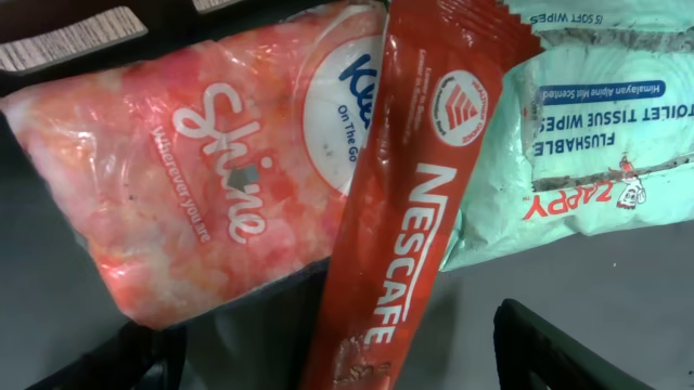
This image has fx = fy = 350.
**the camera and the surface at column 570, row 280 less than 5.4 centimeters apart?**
No

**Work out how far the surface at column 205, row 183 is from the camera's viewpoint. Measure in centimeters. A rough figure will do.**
7 centimeters

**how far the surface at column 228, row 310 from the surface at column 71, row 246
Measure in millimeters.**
43 millimeters

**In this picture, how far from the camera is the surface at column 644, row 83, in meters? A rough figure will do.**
0.10 meters

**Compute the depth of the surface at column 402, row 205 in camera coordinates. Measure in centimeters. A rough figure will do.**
8 centimeters

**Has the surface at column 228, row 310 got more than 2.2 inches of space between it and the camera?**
Yes

